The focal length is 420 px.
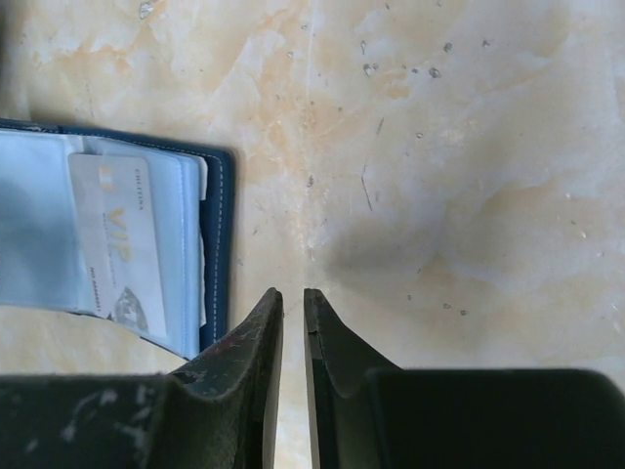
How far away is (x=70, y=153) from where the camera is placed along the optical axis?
196 millimetres

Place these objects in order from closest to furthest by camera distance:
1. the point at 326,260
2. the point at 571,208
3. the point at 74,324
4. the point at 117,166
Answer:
the point at 571,208 → the point at 326,260 → the point at 117,166 → the point at 74,324

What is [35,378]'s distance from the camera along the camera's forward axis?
0.108 ft

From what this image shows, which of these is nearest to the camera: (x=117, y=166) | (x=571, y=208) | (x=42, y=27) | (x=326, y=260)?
(x=571, y=208)

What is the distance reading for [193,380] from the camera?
72 millimetres

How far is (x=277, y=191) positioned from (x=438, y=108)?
6.6cm

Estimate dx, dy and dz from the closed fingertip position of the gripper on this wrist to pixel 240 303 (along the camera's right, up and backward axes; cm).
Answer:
(-2.5, -0.9, -3.7)

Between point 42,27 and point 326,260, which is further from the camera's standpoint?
point 42,27

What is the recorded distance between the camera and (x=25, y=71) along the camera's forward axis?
219 millimetres

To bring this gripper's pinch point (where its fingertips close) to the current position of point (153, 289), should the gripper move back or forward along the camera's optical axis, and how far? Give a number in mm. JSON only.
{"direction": "forward", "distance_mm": 45}

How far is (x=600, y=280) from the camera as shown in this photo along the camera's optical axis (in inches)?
4.67

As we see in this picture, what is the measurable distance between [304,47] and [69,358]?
9.80 inches

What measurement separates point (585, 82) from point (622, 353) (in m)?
0.076

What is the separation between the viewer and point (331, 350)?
0.294 ft

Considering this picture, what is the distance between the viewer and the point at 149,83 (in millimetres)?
180

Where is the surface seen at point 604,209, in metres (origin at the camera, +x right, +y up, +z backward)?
(0.079, 0.007, -0.114)

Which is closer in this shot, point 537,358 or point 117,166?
point 537,358

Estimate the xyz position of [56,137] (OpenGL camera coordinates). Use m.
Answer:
(-0.121, 0.046, -0.196)

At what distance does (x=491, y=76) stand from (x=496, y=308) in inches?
2.75

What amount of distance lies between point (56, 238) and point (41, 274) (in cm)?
2.3

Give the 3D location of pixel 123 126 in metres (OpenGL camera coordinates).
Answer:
(-0.088, 0.050, -0.194)

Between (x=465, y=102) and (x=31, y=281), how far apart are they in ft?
0.749

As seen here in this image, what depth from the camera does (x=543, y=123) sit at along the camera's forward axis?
11.6cm

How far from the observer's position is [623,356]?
4.74 inches

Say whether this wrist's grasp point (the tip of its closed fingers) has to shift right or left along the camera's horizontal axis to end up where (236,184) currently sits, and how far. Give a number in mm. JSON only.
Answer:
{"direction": "left", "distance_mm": 24}

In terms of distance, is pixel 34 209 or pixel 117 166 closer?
pixel 117 166

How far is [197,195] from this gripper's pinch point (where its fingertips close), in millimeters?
57
